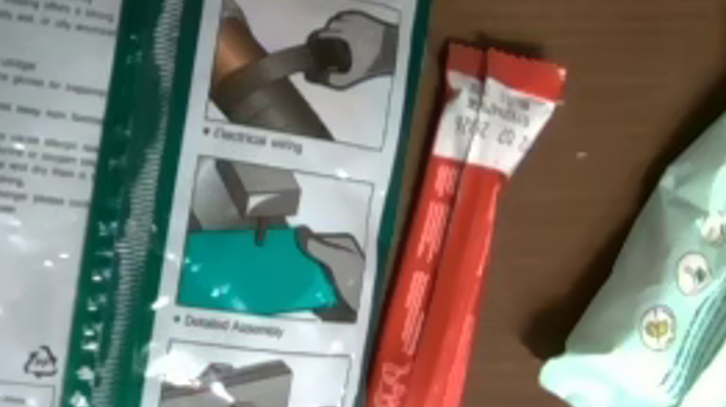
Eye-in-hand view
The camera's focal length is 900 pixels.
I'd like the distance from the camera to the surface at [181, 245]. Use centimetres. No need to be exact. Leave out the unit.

22

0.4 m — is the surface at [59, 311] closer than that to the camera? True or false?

True.

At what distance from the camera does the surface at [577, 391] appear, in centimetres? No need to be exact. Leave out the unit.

27

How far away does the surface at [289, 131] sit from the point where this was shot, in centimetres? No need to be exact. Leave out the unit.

23

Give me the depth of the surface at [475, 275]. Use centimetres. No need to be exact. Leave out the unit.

26

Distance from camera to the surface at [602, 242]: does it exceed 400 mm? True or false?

False.

